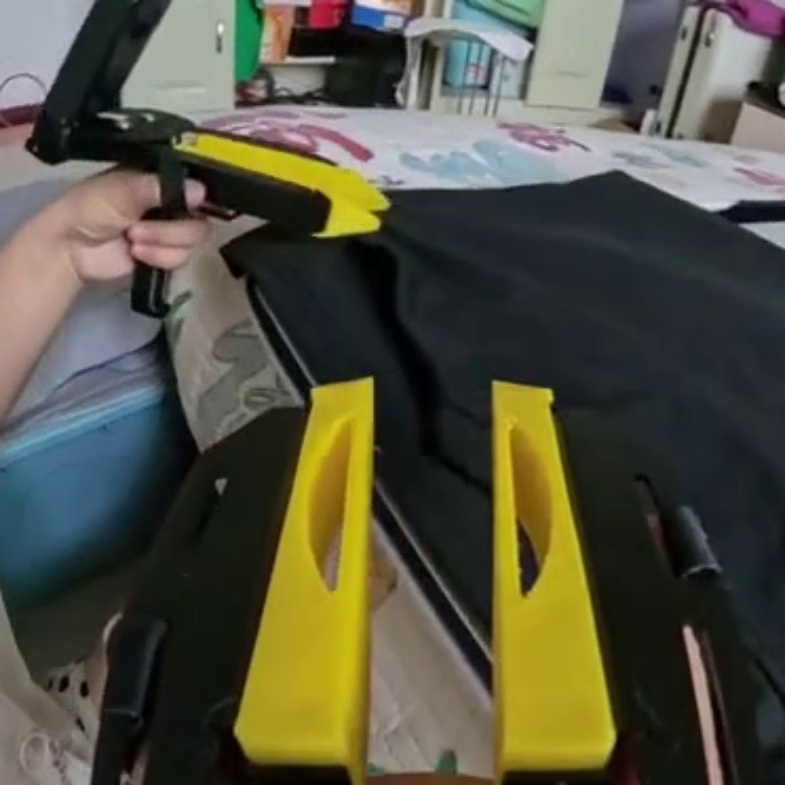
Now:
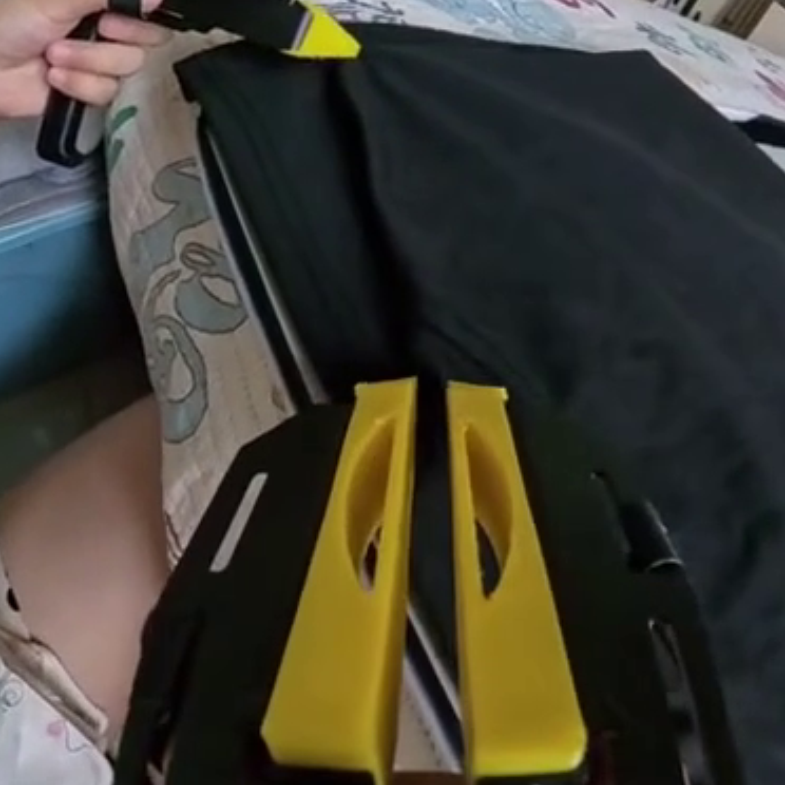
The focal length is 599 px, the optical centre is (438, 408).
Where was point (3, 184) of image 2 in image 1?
[79, 373]
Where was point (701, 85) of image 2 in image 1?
[678, 188]
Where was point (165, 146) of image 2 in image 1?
[220, 317]
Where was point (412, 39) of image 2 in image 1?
[414, 199]
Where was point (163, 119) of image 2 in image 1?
[215, 295]
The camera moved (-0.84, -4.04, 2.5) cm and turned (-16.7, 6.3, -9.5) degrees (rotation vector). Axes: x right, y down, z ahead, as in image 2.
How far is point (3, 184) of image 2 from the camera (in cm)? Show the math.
In image 1: (79, 373)
Lens distortion: too large to triangulate
Depth ≈ 36.6 cm
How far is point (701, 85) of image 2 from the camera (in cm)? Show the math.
In image 1: (678, 188)
Lens distortion: too large to triangulate
Depth ≈ 47.7 cm
